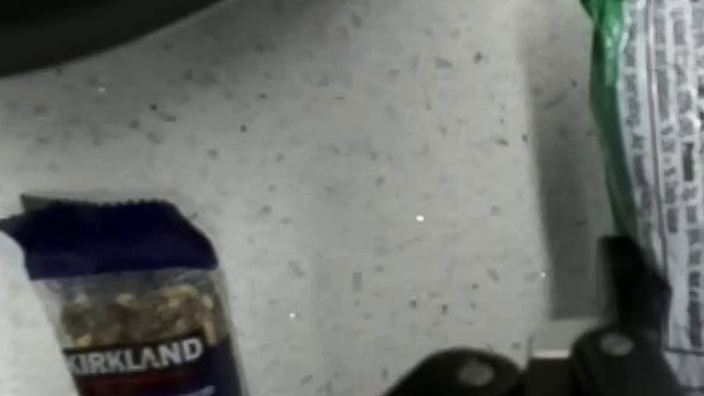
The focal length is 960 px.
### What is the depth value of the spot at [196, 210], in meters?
approximately 0.225 m

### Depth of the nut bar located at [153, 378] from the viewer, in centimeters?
approximately 21.3 cm

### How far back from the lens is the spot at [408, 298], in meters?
approximately 0.220 m

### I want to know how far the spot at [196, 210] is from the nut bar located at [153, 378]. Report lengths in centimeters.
approximately 3.7 cm

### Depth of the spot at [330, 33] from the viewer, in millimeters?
approximately 208 mm

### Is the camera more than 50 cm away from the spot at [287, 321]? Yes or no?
no

